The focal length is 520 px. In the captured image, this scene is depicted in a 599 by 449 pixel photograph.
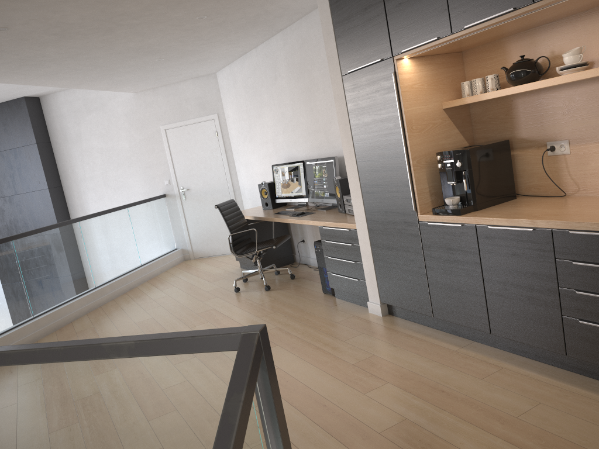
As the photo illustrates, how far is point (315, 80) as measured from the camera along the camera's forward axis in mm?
5314

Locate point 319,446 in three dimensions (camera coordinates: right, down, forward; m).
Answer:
(0.10, 1.09, 2.54)

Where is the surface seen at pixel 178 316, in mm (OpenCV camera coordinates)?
(-1219, 929, 5233)

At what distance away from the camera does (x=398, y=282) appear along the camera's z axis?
387 centimetres

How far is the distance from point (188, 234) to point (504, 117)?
5746 mm

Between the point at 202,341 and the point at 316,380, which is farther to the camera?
the point at 316,380

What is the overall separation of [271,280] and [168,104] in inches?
138

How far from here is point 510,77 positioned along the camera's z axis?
120 inches

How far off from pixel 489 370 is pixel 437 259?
78 cm

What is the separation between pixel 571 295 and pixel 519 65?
4.39 feet

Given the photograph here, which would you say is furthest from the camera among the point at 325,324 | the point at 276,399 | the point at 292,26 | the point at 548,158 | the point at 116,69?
the point at 116,69

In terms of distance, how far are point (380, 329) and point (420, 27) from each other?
212 centimetres

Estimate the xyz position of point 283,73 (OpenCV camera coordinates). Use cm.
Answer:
(-17, -170, 583)

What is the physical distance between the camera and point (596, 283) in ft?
8.15

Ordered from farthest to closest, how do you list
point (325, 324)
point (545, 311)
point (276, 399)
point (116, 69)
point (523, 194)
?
point (116, 69), point (325, 324), point (523, 194), point (545, 311), point (276, 399)

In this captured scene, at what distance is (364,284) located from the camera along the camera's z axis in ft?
14.1

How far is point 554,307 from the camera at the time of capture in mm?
2727

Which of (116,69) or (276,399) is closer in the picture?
(276,399)

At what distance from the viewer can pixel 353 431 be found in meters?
2.62

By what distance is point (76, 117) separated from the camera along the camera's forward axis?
8335 millimetres

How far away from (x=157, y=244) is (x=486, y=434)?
20.4 ft

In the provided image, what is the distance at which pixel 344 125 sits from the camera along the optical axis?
157 inches

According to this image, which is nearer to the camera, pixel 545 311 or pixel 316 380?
pixel 545 311
